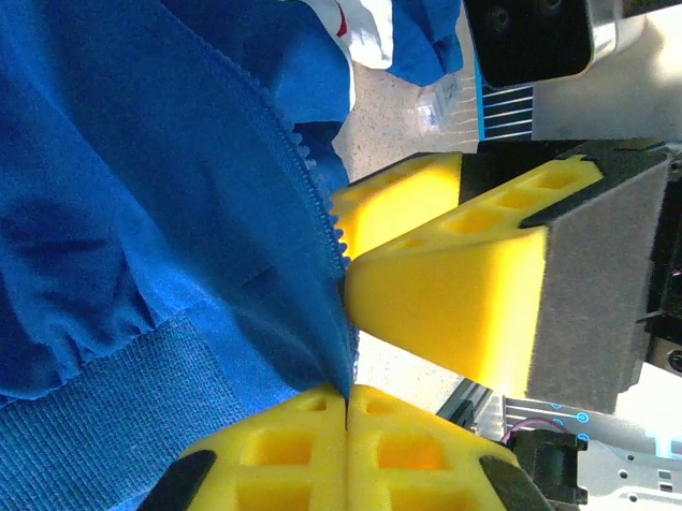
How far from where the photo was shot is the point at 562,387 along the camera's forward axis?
0.296 ft

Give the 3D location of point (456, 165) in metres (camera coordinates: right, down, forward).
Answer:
(0.039, -0.030, 0.141)

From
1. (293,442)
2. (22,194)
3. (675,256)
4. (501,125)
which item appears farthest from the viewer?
(501,125)

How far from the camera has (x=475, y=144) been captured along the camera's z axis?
660mm

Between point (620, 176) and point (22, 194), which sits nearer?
point (620, 176)

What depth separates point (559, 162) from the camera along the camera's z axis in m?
0.104

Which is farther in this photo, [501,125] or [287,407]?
[501,125]

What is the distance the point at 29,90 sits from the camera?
0.126 metres

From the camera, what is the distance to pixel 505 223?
0.083 meters

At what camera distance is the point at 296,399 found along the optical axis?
0.267ft

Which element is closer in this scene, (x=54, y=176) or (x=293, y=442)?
(x=293, y=442)

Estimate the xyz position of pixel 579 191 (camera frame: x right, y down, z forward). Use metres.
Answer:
(0.049, -0.013, 0.086)

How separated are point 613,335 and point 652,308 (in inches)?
0.99

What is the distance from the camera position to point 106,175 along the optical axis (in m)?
0.137

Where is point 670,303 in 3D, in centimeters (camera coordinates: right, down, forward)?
(8.5, 1.2, 10.6)

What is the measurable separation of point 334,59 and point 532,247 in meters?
0.180

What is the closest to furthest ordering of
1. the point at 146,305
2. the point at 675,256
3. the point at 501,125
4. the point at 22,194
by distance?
1. the point at 675,256
2. the point at 22,194
3. the point at 146,305
4. the point at 501,125

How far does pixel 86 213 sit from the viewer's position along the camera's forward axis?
0.451 feet

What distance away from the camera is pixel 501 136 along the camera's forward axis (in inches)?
28.51

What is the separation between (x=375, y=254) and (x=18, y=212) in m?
0.114

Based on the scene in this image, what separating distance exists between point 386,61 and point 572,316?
31.2 cm
